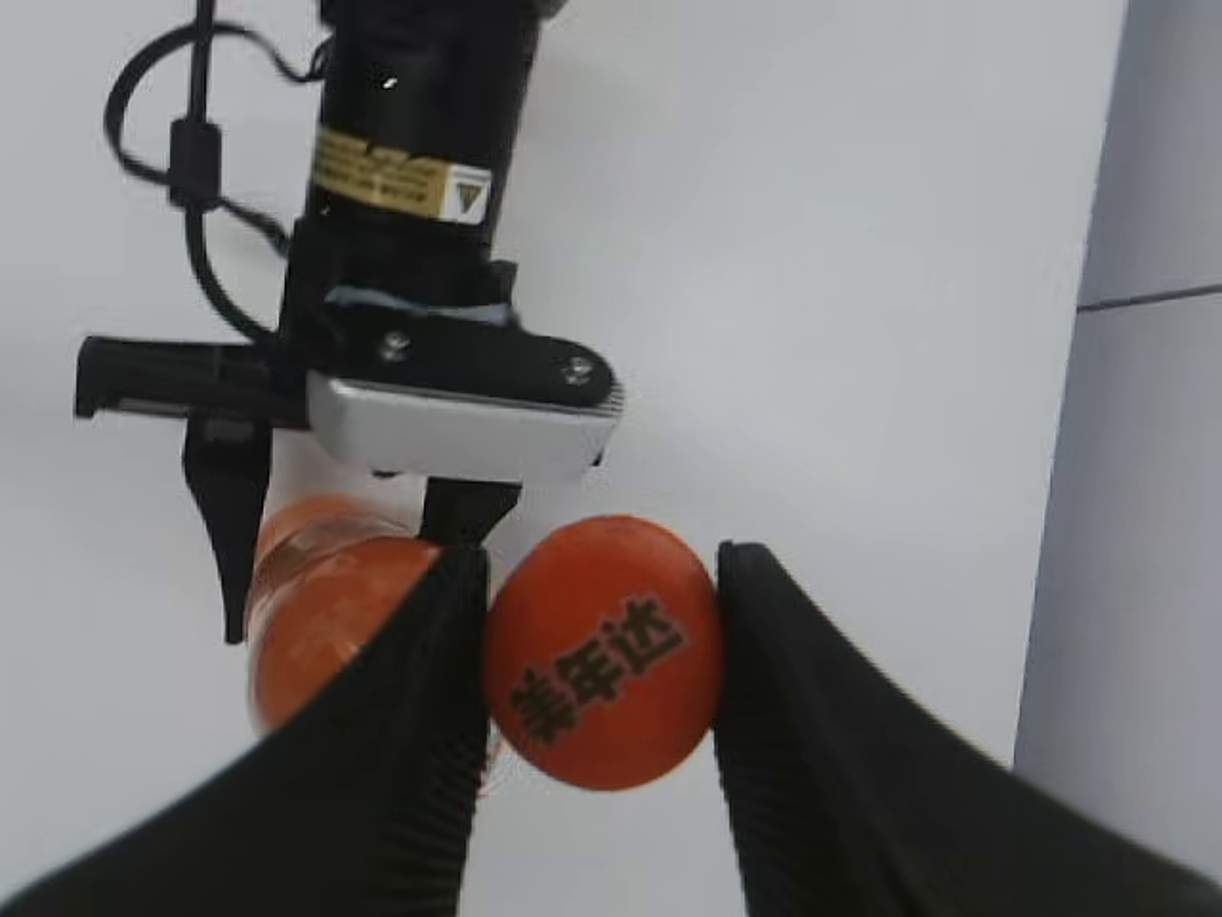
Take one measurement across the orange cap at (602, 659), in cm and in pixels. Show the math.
Real size ≈ 3.1 cm
Edge pixels: (602, 516), (602, 789)
Apparent size = 789 − 516 = 273 px
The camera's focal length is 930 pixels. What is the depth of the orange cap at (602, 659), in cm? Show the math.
Distance = focal length × real size ÷ apparent size = 930 × 3.1 ÷ 273 = 10.6 cm
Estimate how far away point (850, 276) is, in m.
0.477
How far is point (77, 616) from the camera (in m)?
0.352
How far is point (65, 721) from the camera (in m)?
0.349
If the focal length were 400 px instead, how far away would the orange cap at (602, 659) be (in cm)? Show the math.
Distance = focal length × real size ÷ apparent size = 400 × 3.1 ÷ 273 = 4.5 cm
